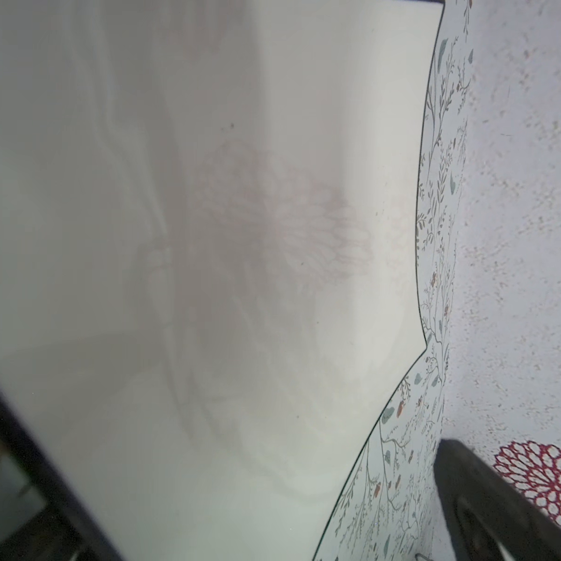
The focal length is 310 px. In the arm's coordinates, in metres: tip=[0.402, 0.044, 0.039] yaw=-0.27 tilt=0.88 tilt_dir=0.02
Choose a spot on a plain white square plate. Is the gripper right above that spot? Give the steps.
Plain white square plate: at (159, 243)
Going straight down, the gripper lands at: (209, 406)
Gap right in the image ≈ -0.014 m
Gap up in the image ≈ 0.059 m
Image right, in the arm's axes = (cos(yaw), sin(yaw)) = (cos(-0.27), sin(-0.27)) = (0.964, -0.267)
Image up, in the arm's axes = (-sin(yaw), cos(yaw)) = (0.267, 0.964)
Move = gap right × image right + gap up × image up = -0.014 × (0.964, -0.267) + 0.059 × (0.267, 0.964) = (0.002, 0.061) m
Goal = tip + move = (0.402, 0.044) + (0.002, 0.061) = (0.404, 0.105) m
Distance to move = √(0.002² + 0.061²) = 0.061 m
Lined up (within 0.02 m)? 0.061 ≥ 0.02, so no
